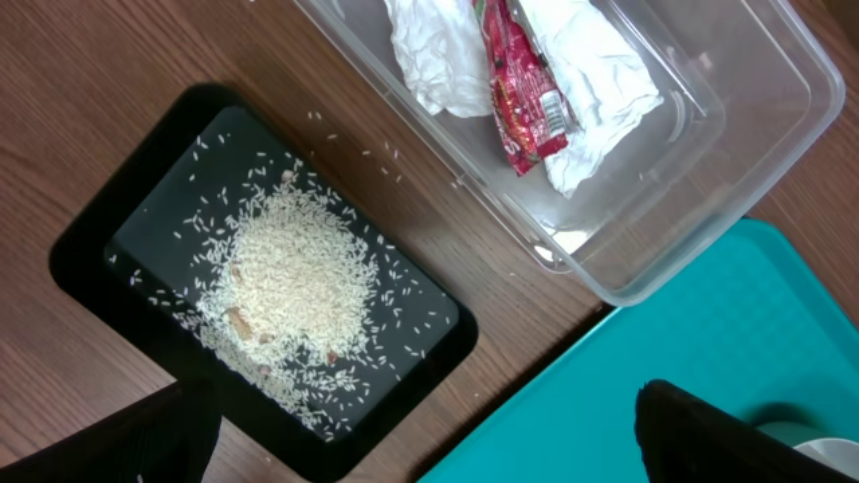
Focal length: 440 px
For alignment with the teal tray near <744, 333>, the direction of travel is right.
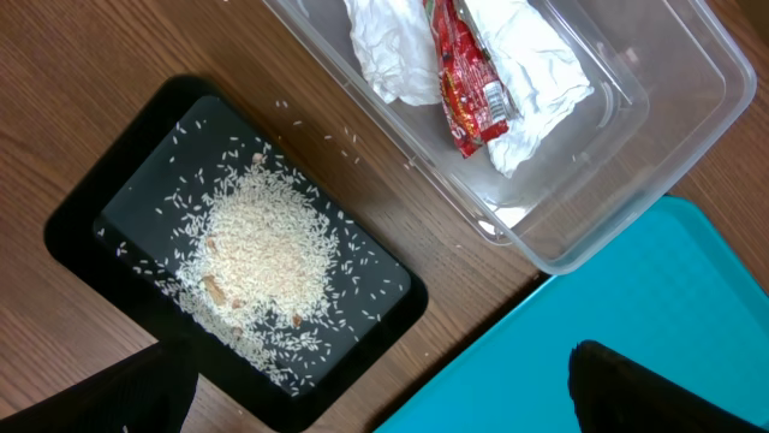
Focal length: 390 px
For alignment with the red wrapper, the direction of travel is right.
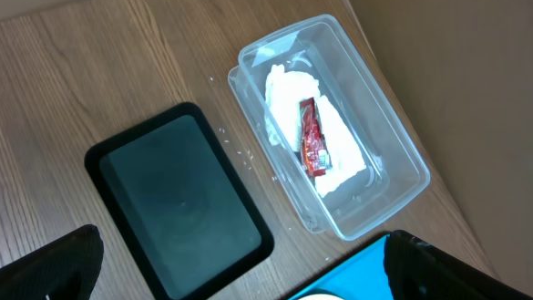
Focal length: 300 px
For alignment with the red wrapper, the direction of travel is right.
